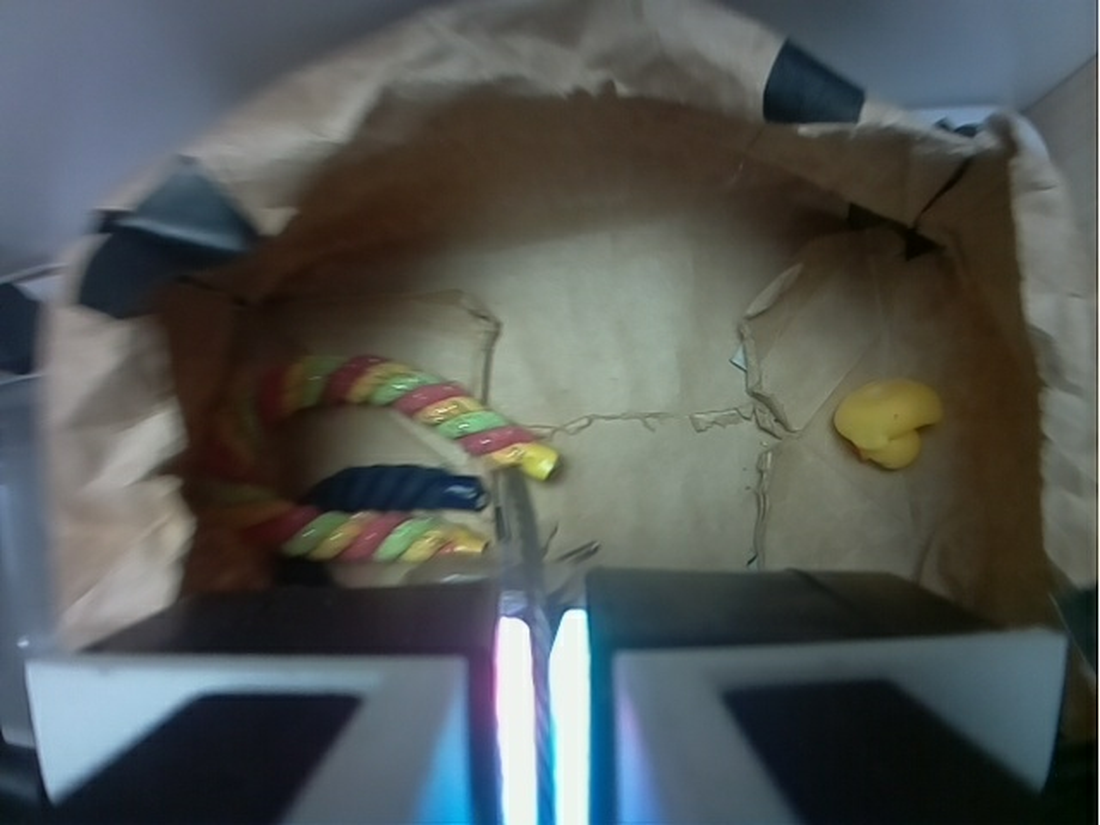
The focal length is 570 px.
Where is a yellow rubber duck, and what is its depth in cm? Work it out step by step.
Pixel: (889, 421)
Edges: (849, 393), (920, 438)
Size in the image = √((920 − 849)² + (438 − 393)²) = 84 px
Physical size ≈ 2.8 cm
Depth = focal length × physical size ÷ size in the image = 570 × 2.8 ÷ 84 = 19.0 cm
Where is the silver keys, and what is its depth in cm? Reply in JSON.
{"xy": [525, 518], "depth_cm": 21.5}
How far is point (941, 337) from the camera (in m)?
0.192
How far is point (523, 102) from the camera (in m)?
0.143
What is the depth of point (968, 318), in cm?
18.3
